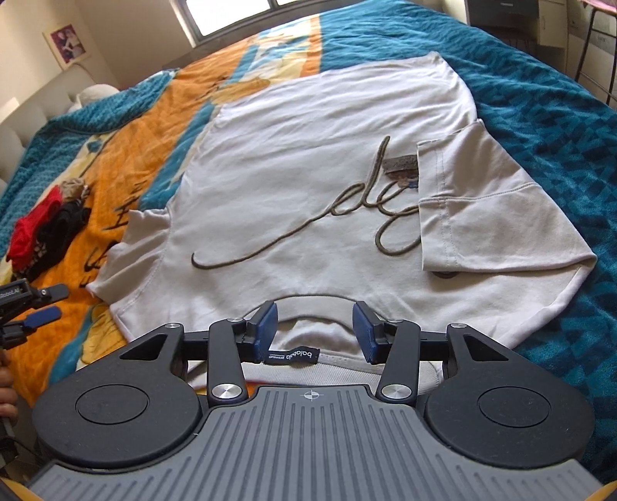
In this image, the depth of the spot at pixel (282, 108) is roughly 43.6 cm.
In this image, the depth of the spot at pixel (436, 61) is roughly 40.9 cm.
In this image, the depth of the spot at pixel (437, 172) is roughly 23.9 cm.
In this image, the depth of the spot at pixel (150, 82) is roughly 119.2 cm.
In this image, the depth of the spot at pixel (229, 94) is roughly 60.9 cm.
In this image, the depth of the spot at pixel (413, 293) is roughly 18.4 cm.
